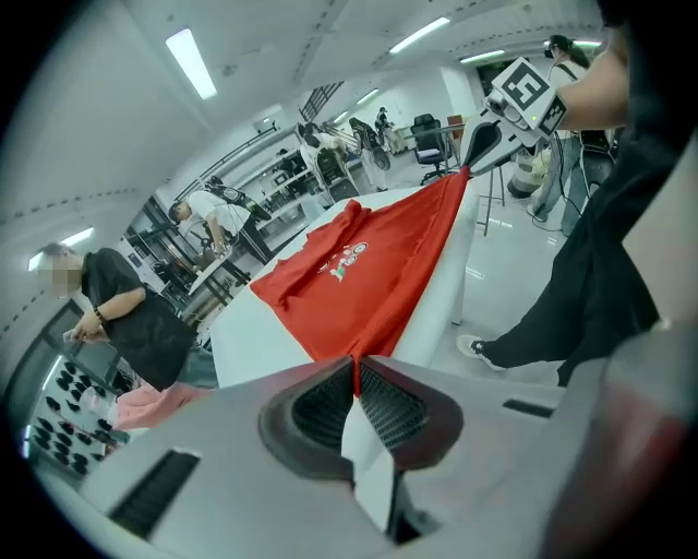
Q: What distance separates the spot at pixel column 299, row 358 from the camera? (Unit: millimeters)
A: 242 millimeters
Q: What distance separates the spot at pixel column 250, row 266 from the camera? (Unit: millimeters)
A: 3371 millimeters
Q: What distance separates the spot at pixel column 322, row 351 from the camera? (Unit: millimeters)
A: 220 millimeters
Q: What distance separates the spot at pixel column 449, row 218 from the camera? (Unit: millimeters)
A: 222 millimeters
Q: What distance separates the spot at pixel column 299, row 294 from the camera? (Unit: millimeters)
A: 340 millimeters
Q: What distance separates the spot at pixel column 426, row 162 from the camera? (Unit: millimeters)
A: 2188 millimeters
